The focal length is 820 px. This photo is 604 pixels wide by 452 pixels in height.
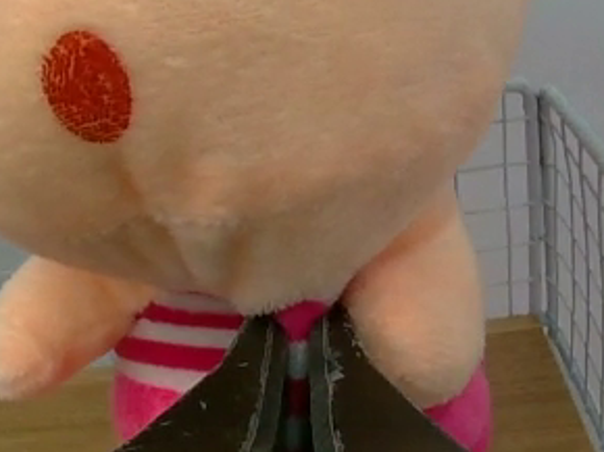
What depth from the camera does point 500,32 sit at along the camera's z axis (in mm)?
108

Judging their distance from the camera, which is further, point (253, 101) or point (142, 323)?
point (142, 323)

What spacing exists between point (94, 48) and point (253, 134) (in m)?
0.021

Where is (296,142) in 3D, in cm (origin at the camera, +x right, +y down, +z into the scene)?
(-0.1, -1.0, 10.0)

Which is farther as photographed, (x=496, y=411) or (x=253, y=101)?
(x=496, y=411)

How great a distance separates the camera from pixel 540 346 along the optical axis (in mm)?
220

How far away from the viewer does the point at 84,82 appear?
94 millimetres

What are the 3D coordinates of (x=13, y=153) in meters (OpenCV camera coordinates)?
(-0.035, -0.009, 0.100)

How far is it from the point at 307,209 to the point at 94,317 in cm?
5.7

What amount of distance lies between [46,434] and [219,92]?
0.496ft

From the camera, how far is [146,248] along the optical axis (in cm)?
11.1

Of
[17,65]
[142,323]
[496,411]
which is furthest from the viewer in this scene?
[496,411]

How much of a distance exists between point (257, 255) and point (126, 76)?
3.1cm

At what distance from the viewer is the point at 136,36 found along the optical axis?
0.092 m

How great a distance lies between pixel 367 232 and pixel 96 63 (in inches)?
1.79

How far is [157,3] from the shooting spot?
0.091 m

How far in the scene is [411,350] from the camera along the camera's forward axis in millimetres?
123

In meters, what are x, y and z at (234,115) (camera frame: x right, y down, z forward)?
(-0.008, -0.013, 0.098)

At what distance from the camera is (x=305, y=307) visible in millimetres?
133

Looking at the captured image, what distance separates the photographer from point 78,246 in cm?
11.1

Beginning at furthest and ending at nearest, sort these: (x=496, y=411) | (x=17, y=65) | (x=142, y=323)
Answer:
(x=496, y=411)
(x=142, y=323)
(x=17, y=65)
